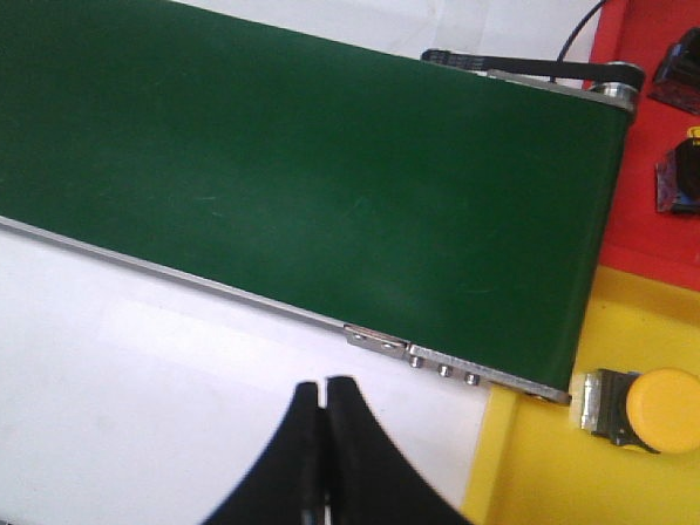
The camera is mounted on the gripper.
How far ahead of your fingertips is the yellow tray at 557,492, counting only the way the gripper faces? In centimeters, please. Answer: 15.4cm
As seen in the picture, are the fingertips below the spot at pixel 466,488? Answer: no
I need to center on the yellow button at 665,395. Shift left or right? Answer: right
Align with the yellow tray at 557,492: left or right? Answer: right
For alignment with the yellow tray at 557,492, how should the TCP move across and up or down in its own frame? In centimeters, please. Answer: right by 12.7cm / down by 15.6cm
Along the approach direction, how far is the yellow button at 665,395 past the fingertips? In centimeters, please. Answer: 11.9cm
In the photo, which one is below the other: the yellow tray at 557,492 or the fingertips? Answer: the yellow tray at 557,492
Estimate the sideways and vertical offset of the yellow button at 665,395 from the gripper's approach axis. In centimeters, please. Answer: right by 15.0cm / down by 7.1cm
